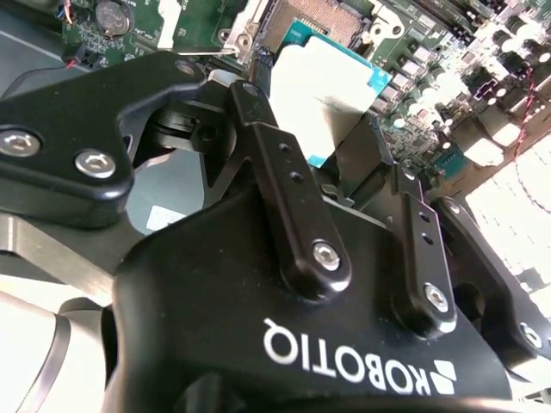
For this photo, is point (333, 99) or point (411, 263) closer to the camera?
point (411, 263)
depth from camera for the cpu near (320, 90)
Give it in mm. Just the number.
128
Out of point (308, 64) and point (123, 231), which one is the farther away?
point (308, 64)
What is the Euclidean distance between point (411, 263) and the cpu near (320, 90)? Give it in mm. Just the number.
79
